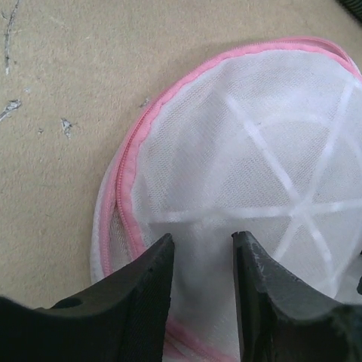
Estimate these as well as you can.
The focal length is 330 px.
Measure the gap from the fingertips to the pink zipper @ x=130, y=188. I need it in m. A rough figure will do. around 0.04 m
